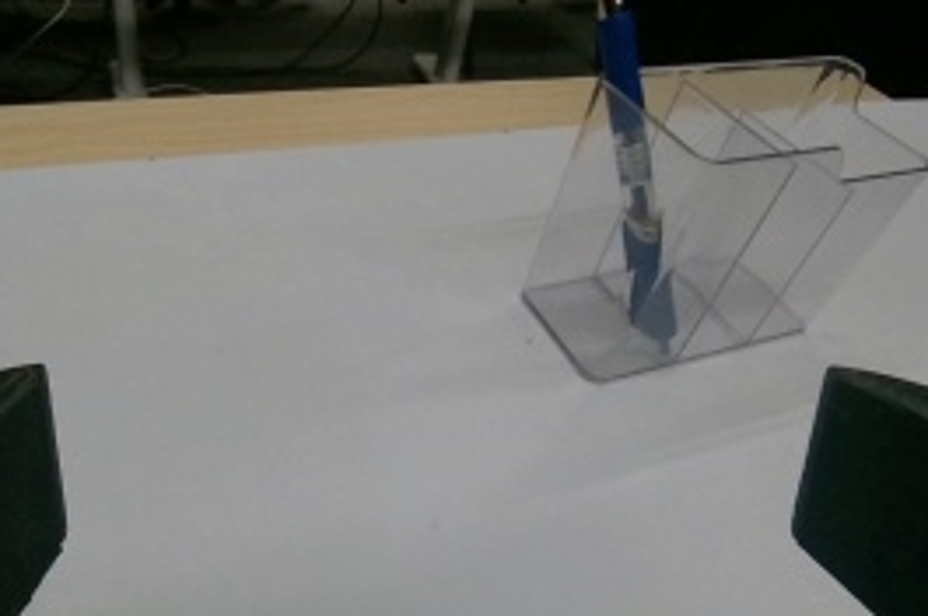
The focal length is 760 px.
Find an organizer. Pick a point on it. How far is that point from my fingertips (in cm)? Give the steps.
Where the fingertips would meet: at (447, 428), depth ≈ 11.2 cm
Organizer: at (782, 180), depth ≈ 24.7 cm
Forward = object depth - fingertip depth = 24.7 - 11.2 = 13.5 cm
Right of the fingertips ≈ 12.3 cm
Down from the fingertips ≈ -7.3 cm
Straight-line distance = √(forward² + right² + down²) = √(13.5² + 12.3² + (-7.3)²) = 19.7 cm
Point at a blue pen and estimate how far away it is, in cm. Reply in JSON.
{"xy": [649, 306], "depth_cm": 27.2}
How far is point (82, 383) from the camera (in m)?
0.265
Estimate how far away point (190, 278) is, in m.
0.310
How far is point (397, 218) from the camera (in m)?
0.359
